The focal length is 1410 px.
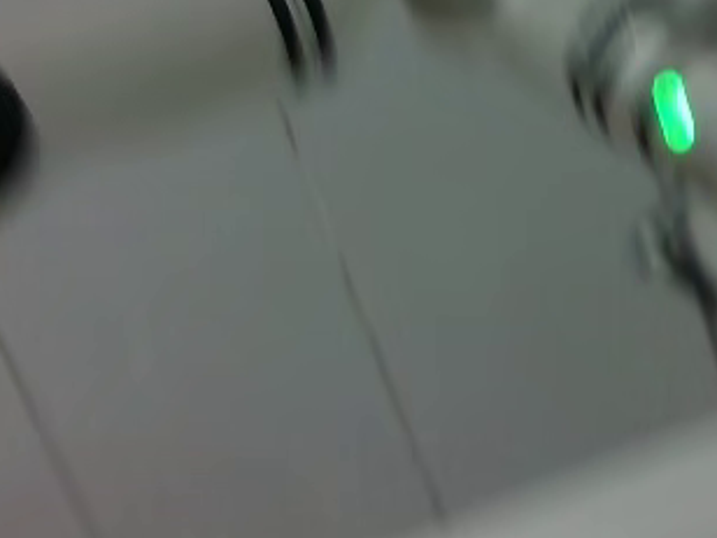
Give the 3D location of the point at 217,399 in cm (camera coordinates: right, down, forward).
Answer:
(-13.9, 13.0, 143.2)

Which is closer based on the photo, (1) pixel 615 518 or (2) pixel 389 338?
(1) pixel 615 518

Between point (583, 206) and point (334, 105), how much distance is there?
0.270 metres

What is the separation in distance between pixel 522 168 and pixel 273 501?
0.421 m

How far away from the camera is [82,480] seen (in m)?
1.438

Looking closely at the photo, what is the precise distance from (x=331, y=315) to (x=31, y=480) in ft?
1.095

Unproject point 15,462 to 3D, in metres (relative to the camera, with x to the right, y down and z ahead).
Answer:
(-0.333, 0.189, 1.434)

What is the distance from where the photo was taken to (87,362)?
4.671 feet

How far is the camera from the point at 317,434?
4.718 feet

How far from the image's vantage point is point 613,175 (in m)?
1.412

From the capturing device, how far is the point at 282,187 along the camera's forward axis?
1.407 metres

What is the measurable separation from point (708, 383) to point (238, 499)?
19.55 inches

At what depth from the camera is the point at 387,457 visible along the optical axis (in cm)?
144.3

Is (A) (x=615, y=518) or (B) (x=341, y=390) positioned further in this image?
(B) (x=341, y=390)

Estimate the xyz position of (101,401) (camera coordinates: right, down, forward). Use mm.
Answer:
(-251, 131, 1429)

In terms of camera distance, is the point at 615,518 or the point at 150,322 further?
the point at 150,322

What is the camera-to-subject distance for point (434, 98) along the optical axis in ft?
4.593

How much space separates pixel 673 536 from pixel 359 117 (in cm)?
72.2

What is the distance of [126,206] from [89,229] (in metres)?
0.042

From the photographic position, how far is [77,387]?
1427 millimetres

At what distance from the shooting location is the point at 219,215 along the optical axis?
1409 mm
